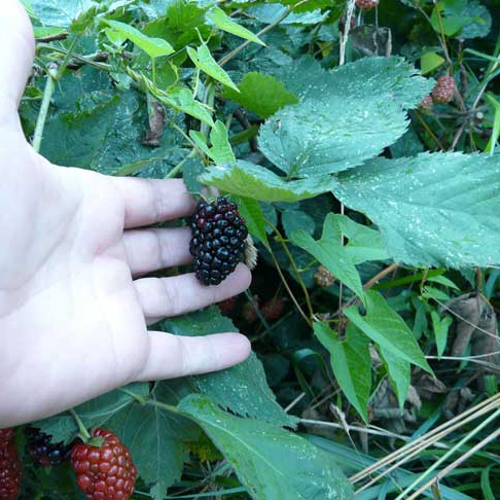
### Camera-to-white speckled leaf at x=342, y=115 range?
~0.309 m.

